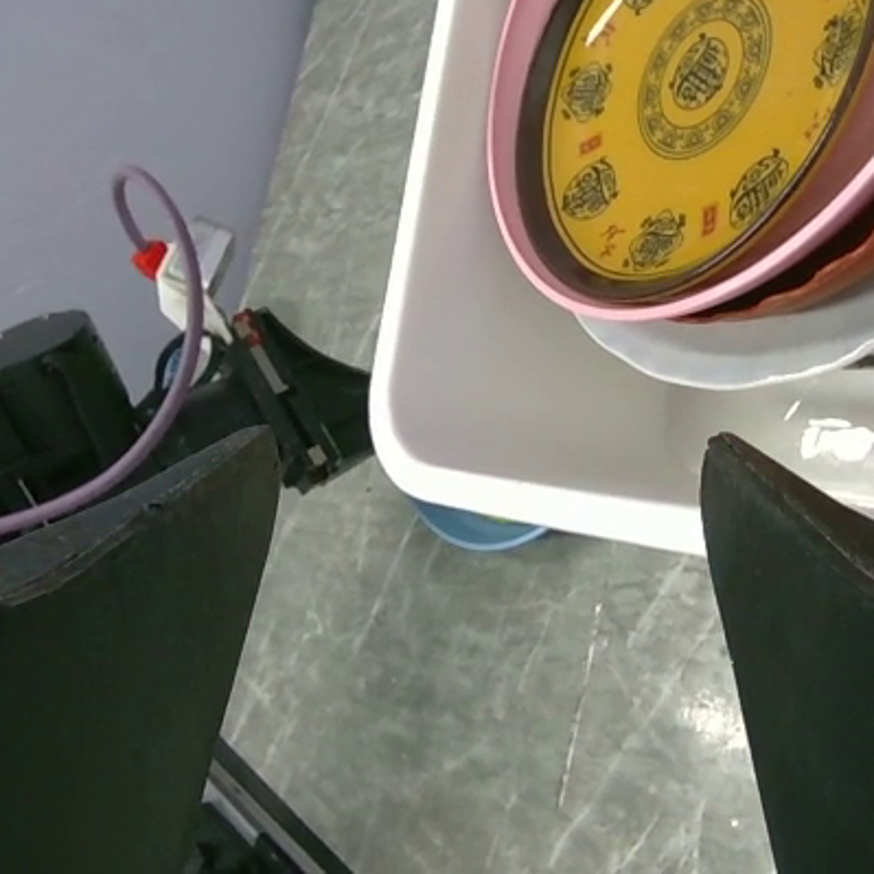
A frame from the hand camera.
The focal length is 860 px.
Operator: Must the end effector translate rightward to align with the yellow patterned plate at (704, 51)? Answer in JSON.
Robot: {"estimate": true}
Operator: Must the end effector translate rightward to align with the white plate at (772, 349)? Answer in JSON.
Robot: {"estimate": true}
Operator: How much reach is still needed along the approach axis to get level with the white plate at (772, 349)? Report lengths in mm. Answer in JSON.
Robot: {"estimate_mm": 71}
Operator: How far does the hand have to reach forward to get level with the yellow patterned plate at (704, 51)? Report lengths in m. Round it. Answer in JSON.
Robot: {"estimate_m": 0.16}
